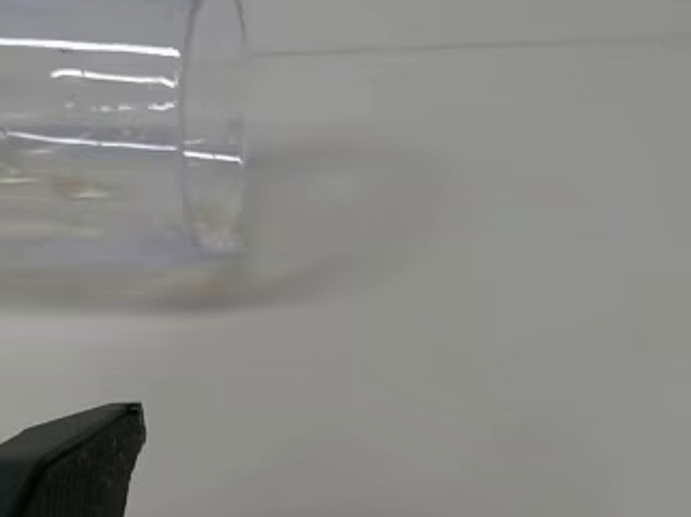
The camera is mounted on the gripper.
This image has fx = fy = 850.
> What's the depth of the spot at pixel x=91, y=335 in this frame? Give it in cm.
~18.5 cm
